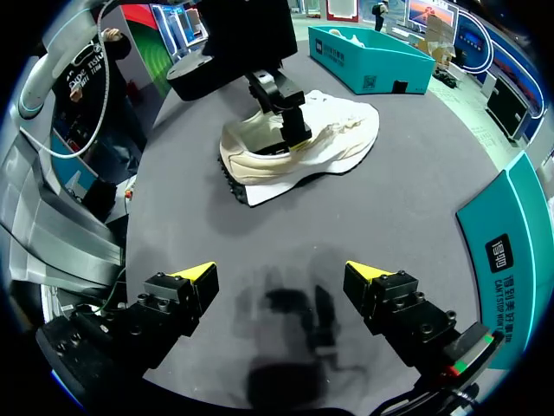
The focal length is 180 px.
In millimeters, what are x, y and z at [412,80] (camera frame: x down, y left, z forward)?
(-350, -388, 348)

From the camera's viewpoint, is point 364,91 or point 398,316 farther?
point 364,91

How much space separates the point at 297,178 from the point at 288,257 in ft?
0.378

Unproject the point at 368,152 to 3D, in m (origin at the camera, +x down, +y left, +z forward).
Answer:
(-0.085, -0.161, 0.302)

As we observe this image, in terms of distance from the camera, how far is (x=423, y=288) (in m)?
0.181

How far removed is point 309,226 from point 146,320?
0.228 m

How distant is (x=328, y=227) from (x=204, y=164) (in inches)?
10.15

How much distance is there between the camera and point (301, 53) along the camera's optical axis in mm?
601

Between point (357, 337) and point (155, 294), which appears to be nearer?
point (155, 294)

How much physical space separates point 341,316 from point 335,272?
0.061m

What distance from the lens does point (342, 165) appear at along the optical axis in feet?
0.887

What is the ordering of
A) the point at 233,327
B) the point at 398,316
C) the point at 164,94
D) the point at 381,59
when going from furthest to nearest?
the point at 164,94
the point at 381,59
the point at 233,327
the point at 398,316

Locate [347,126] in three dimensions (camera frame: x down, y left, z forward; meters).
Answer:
(-0.104, -0.095, 0.234)

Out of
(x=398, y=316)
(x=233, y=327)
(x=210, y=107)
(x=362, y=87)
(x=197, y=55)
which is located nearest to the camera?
(x=398, y=316)

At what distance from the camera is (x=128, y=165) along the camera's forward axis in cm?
94.2

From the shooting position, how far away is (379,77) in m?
0.346

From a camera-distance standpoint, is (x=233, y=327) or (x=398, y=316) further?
(x=233, y=327)

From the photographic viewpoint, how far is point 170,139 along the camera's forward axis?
0.401m

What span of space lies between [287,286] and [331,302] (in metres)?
0.062

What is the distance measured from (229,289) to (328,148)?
23.6 cm

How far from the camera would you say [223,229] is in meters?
0.266

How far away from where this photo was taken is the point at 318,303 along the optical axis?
0.202 m

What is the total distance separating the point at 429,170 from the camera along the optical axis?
0.883ft
